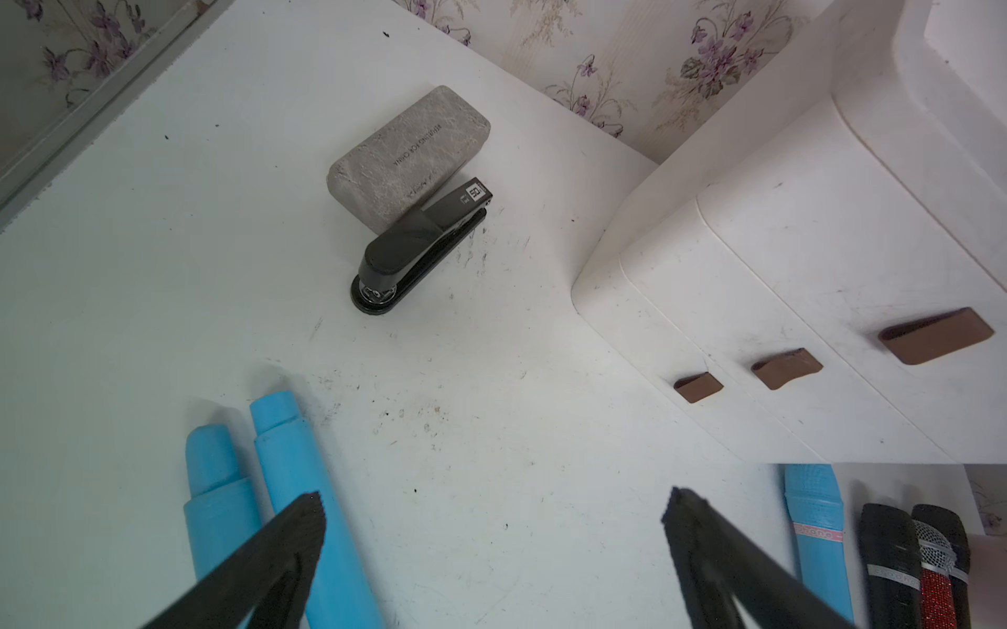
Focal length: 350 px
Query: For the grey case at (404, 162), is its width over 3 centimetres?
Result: yes
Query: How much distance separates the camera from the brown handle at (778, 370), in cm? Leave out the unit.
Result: 24.2
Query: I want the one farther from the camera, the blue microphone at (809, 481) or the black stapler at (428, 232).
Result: blue microphone
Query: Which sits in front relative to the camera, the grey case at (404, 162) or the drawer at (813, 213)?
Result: drawer
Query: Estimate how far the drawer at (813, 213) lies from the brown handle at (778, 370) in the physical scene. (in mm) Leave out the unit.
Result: 116
